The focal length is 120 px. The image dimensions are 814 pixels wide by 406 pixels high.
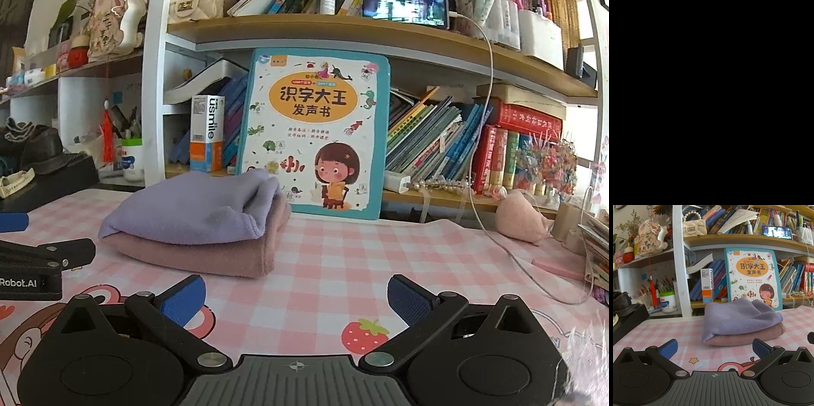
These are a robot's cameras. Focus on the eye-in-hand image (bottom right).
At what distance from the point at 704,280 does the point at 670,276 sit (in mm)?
348

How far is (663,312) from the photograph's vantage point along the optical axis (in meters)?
0.539

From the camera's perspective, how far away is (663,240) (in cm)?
42.4

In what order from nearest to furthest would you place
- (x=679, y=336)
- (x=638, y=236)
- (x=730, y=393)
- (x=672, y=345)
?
(x=730, y=393)
(x=672, y=345)
(x=679, y=336)
(x=638, y=236)

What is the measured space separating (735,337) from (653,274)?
2.385 feet

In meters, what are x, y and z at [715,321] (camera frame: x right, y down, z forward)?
(0.005, 0.034, 0.247)

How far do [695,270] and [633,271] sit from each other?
49.4cm

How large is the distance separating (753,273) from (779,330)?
0.287 meters

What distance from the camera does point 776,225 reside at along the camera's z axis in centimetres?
41.4

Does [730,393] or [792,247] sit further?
[792,247]

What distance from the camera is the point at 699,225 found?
0.395 metres

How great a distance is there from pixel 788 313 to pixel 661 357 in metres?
0.473

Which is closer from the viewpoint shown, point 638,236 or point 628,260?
point 638,236

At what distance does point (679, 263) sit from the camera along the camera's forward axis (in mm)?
416

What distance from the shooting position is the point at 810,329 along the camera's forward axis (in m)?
0.252

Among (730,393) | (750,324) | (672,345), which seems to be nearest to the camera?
(730,393)

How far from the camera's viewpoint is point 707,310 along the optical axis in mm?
329

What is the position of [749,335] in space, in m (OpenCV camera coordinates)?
(0.078, 0.065, 0.237)

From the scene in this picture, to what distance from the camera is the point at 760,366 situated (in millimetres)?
63

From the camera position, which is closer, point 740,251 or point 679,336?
point 679,336

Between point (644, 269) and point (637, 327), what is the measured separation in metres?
0.511

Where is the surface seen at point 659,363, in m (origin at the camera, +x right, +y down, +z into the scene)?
(-0.038, 0.039, 0.067)

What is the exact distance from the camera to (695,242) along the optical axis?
454 millimetres
